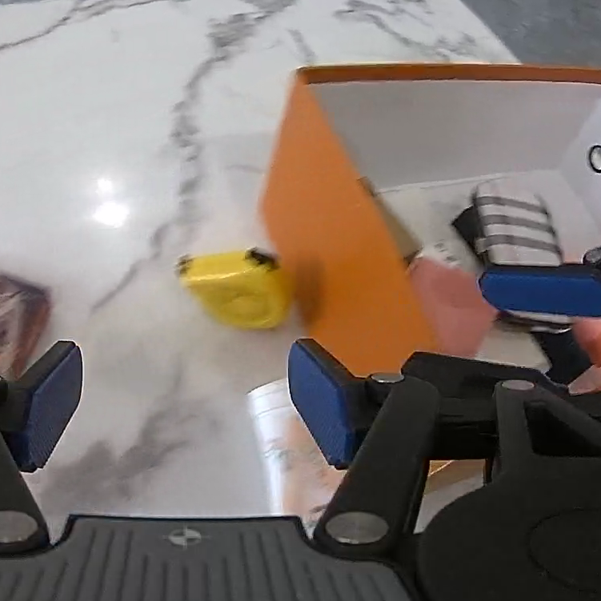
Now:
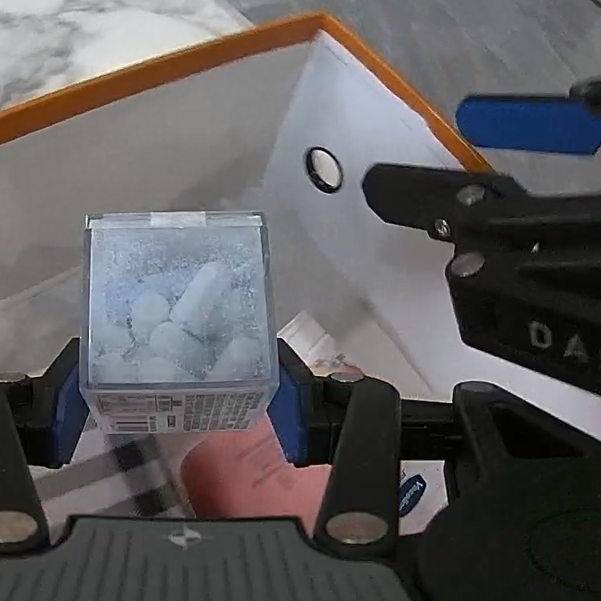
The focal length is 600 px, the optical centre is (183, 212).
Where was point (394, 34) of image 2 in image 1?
hidden
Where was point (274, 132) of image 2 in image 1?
[574, 137]
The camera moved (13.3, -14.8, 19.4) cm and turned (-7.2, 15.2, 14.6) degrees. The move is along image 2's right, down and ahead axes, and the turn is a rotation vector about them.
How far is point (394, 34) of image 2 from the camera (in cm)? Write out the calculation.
Same point in image 1: hidden, so can't triangulate
Estimated depth ≈ 113.4 cm
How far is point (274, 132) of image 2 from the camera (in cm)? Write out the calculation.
Same point in image 1: (574, 137)
Lens distortion: too large to triangulate
Estimated depth ≈ 28.5 cm
